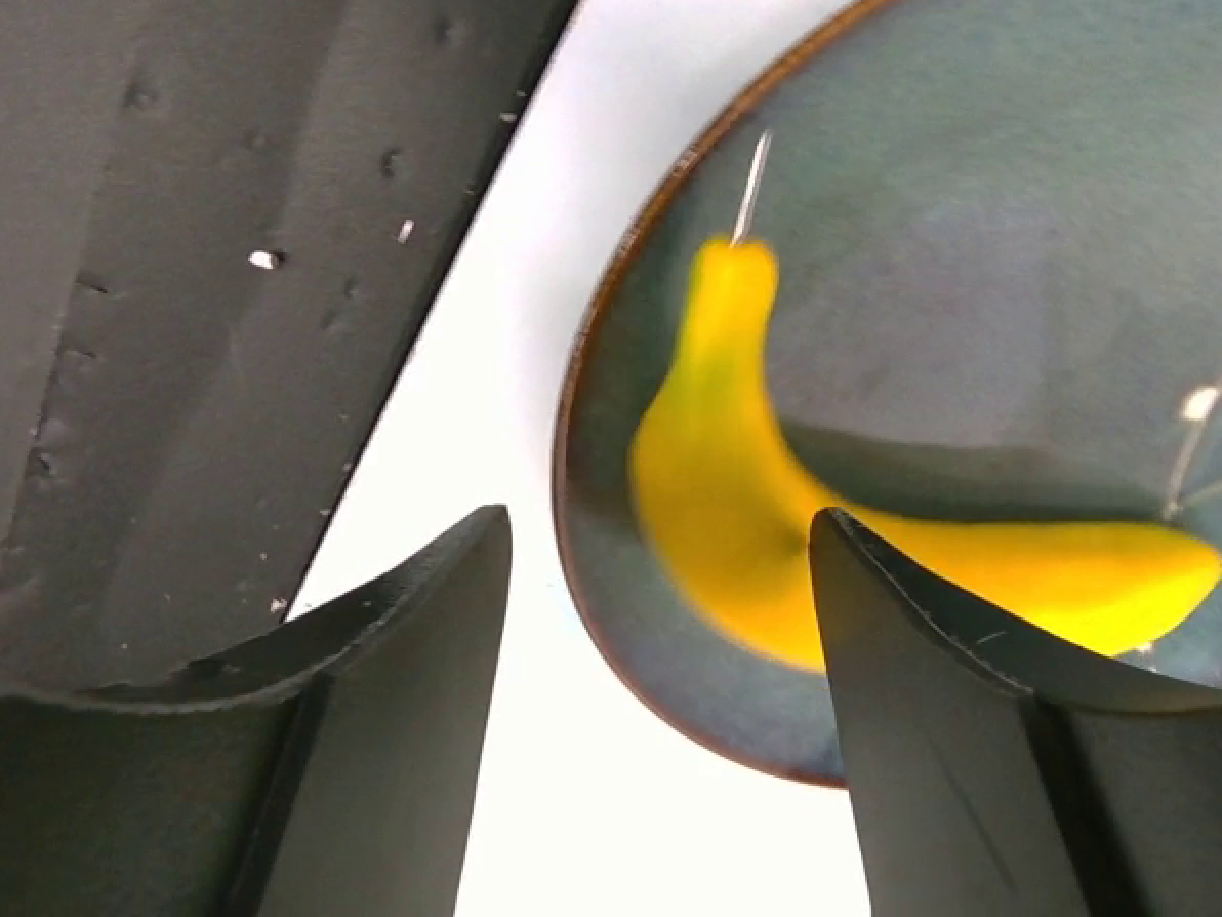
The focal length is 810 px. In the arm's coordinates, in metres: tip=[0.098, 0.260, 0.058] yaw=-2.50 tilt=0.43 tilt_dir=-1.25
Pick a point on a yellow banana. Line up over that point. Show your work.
Yellow banana: at (718, 487)
Going straight down, the gripper lands at: (648, 477)
Gap right in the image ≈ 0.015 m
Gap up in the image ≈ -0.004 m
Image right, in the arm's axes = (cos(yaw), sin(yaw)) = (cos(-2.50), sin(-2.50)) = (-0.801, -0.598)
Image up, in the arm's axes = (-sin(yaw), cos(yaw)) = (0.598, -0.801)
Move = gap right * image right + gap up * image up = 0.015 * (-0.801, -0.598) + (-0.004) * (0.598, -0.801) = (-0.014, -0.006) m
New position = tip + move = (0.098, 0.260) + (-0.014, -0.006) = (0.084, 0.254) m
Distance to move = sqrt((-0.014)^2 + (-0.006)^2) = 0.015 m
Lined up to begin with (within 0.02 m)? 0.015 < 0.02, so yes
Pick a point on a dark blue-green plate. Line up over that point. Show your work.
Dark blue-green plate: at (985, 241)
Going straight down, the gripper lands at: (648, 477)
Gap right in the image ≈ 0.072 m
Gap up in the image ≈ 0.043 m
Image right, in the arm's axes = (cos(yaw), sin(yaw)) = (cos(-2.50), sin(-2.50)) = (-0.801, -0.598)
Image up, in the arm's axes = (-sin(yaw), cos(yaw)) = (0.598, -0.801)
Move = gap right * image right + gap up * image up = 0.072 * (-0.801, -0.598) + 0.043 * (0.598, -0.801) = (-0.032, -0.077) m
New position = tip + move = (0.098, 0.260) + (-0.032, -0.077) = (0.066, 0.183) m
Distance to move = sqrt((-0.032)^2 + (-0.077)^2) = 0.083 m
Lined up to begin with (within 0.02 m)? 0.083 >= 0.02, so no
